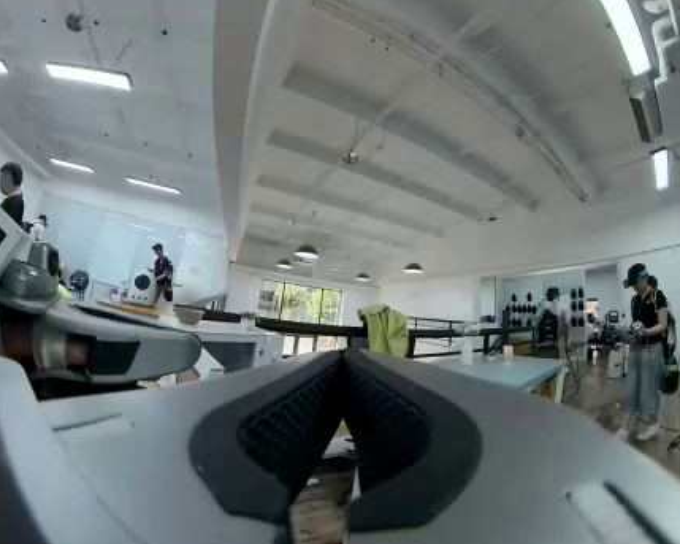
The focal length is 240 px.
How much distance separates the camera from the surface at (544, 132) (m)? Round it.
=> Looks like 2.11 m.
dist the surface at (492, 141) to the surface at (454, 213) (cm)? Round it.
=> They're about 264 cm apart.
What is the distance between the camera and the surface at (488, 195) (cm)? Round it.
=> Maybe 443 cm.
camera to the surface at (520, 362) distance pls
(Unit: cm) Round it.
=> I'd say 178 cm.
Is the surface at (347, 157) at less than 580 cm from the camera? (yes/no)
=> Yes.
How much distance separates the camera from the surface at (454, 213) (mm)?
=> About 5356 mm from the camera.
